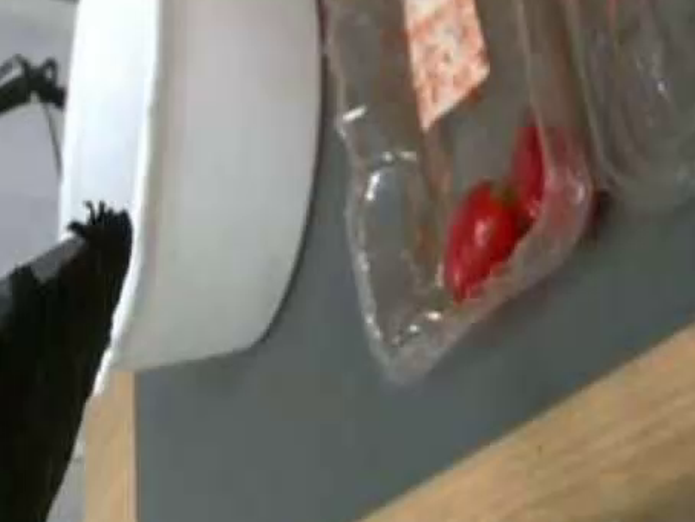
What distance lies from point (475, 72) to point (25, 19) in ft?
3.252

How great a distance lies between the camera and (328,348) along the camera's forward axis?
0.354 metres

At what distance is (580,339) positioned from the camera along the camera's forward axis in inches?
8.74

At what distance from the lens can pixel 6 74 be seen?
914mm

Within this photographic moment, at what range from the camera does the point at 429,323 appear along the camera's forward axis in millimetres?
254

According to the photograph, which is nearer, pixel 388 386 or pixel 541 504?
pixel 541 504

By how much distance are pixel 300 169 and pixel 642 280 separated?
0.200 metres

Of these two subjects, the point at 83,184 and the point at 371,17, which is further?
the point at 83,184

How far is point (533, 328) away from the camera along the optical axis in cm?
24.0

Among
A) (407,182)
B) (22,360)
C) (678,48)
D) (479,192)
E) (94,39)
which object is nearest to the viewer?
(22,360)

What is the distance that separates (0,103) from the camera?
91.0cm

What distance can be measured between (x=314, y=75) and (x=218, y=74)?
0.061 meters

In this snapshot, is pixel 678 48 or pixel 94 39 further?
pixel 94 39

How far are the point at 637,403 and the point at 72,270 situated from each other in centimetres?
15.6

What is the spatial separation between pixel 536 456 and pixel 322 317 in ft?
0.482

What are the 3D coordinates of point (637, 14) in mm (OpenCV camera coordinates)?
(84, -53, 208)

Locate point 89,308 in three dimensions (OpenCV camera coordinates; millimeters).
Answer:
(-39, 5, 114)

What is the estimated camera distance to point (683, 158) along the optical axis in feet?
0.632

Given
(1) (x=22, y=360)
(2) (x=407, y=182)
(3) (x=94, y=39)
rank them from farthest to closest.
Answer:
(3) (x=94, y=39)
(2) (x=407, y=182)
(1) (x=22, y=360)

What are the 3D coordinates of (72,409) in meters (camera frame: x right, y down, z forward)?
(-0.039, 0.016, 0.108)

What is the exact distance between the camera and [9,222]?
135.5 centimetres

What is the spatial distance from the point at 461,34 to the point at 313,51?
0.131m

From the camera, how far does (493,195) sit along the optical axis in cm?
23.5
